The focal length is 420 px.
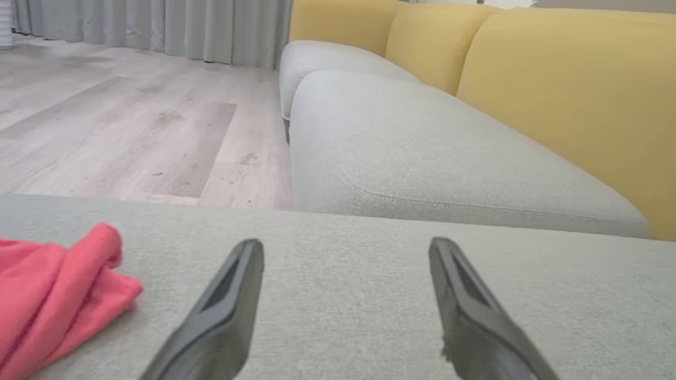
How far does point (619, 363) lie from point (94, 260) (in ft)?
1.047

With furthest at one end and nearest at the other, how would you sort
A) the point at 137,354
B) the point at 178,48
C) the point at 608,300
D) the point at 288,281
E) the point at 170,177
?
1. the point at 178,48
2. the point at 170,177
3. the point at 608,300
4. the point at 288,281
5. the point at 137,354

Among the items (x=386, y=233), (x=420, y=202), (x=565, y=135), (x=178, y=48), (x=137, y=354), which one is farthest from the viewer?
(x=178, y=48)

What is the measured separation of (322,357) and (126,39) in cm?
377.1

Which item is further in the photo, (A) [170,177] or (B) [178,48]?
(B) [178,48]

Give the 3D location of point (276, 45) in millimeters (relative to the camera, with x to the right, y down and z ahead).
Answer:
(-495, -1169, 3524)

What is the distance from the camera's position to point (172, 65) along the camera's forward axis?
3076 mm

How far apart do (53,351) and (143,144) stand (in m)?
1.488

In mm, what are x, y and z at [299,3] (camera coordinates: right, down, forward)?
(-237, -1146, 2690)

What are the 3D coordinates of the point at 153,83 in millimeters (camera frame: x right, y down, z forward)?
(-1048, -605, 2460)

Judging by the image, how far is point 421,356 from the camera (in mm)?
239

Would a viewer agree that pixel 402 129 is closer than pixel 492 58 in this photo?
Yes

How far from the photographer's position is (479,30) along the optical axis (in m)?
1.567

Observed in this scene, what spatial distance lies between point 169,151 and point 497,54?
117.1cm

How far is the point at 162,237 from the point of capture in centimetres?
33.0

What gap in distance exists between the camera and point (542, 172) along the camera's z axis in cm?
73.8

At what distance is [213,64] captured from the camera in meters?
3.373

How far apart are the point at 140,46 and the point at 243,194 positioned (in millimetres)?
2715

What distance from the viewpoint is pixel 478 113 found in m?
1.167

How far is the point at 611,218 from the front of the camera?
2.197ft

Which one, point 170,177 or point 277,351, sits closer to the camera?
point 277,351

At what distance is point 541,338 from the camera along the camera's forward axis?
0.877 ft

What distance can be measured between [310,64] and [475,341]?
1.768 metres
